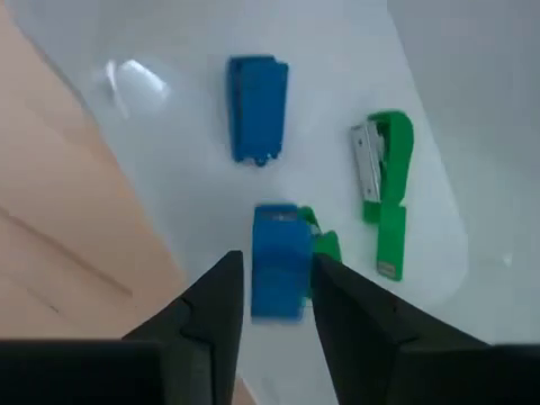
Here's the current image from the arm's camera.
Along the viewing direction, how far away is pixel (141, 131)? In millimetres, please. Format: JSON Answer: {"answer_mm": 143}
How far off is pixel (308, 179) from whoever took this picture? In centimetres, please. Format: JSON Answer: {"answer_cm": 17}
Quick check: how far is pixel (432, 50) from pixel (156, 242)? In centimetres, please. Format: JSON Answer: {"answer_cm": 15}
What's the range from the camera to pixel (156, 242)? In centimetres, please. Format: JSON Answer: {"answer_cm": 15}
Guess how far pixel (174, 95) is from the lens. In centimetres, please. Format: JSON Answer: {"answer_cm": 15}
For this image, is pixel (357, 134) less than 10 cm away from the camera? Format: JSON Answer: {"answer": false}
